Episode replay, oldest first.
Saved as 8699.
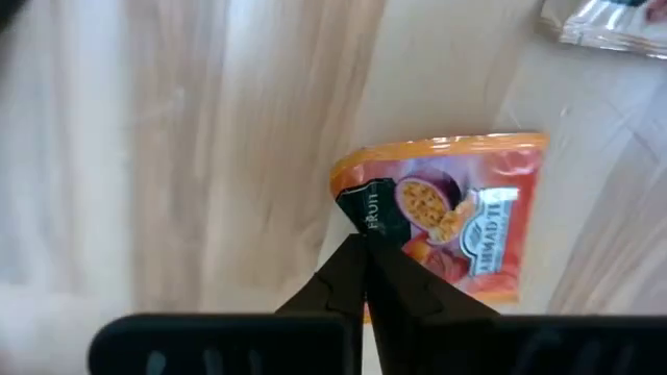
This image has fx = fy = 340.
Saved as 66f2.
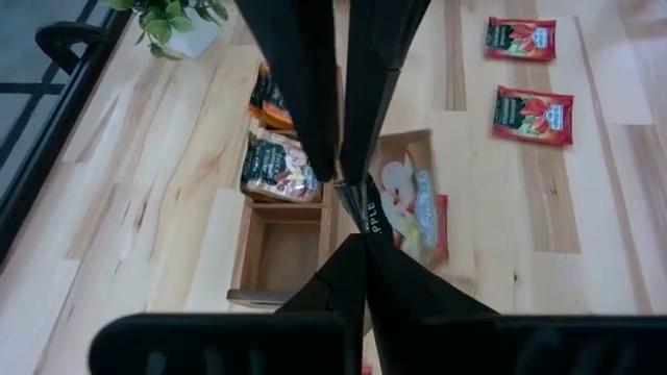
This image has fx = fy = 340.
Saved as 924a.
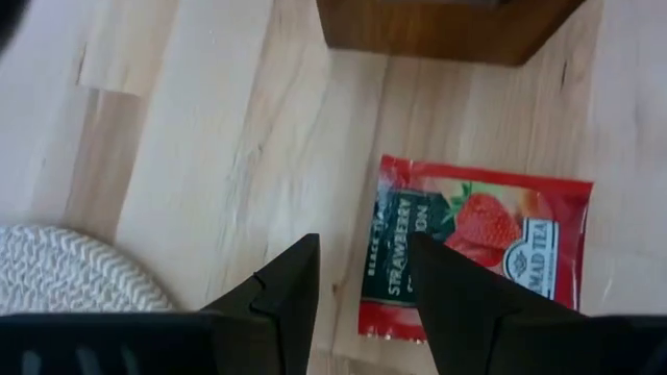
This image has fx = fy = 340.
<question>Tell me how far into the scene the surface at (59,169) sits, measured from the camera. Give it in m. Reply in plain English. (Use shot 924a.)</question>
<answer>About 0.148 m from the camera.</answer>
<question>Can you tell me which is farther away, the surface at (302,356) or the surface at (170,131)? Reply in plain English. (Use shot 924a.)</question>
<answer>That would be the surface at (170,131).</answer>
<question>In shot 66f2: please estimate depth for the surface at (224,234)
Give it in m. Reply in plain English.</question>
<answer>The camera is 0.344 m from the surface at (224,234).</answer>
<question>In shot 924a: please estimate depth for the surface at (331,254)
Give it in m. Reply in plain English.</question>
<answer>It's about 0.131 m away.</answer>
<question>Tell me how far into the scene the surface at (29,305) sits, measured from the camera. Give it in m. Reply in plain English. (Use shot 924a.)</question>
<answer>Roughly 0.134 m from the viewpoint.</answer>
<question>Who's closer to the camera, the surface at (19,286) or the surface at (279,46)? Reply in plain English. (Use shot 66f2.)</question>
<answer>I'd say the surface at (279,46).</answer>
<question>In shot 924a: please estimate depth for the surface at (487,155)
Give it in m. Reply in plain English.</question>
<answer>0.128 m, roughly.</answer>
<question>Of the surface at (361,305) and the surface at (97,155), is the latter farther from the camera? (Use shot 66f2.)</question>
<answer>Yes.</answer>
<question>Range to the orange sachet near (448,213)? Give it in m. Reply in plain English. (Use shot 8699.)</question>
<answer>0.111 m.</answer>
